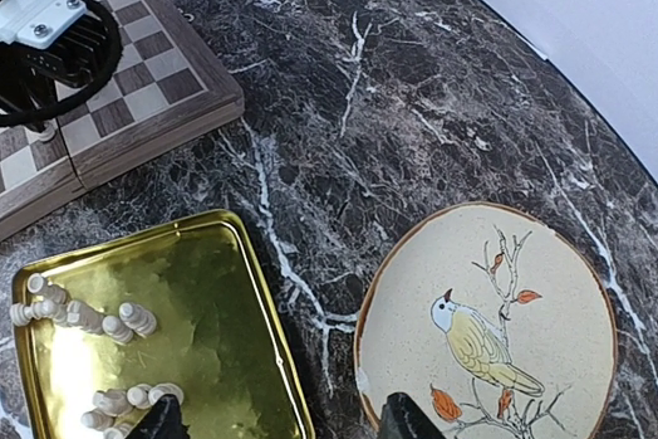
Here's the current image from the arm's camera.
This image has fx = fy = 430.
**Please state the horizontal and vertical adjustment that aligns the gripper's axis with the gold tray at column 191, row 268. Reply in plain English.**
Shift 0.062 m left and 0.078 m down.

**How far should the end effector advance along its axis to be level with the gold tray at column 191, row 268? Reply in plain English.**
Something like 0.173 m.

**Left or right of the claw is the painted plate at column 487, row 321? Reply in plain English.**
I'd say right.

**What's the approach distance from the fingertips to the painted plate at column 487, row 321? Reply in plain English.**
Around 0.138 m forward.

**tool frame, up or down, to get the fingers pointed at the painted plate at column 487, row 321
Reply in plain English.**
Move down.

